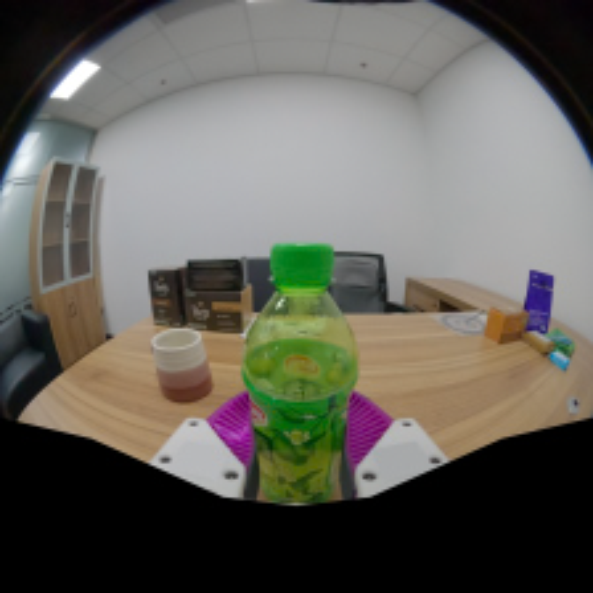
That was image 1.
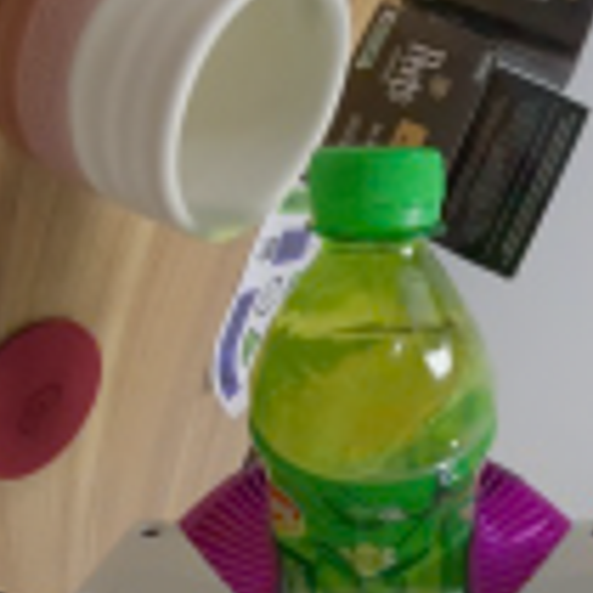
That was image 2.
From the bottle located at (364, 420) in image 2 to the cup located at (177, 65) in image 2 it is 73 millimetres.
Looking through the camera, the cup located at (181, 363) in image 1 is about 254 millimetres away.
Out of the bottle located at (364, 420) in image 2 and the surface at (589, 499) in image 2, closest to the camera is the bottle located at (364, 420) in image 2.
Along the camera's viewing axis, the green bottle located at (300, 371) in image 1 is 85 millimetres out.
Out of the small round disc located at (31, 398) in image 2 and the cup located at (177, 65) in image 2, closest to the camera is the cup.
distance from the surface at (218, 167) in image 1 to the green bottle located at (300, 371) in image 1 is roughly 1818 millimetres
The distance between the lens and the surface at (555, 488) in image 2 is 1455 millimetres.
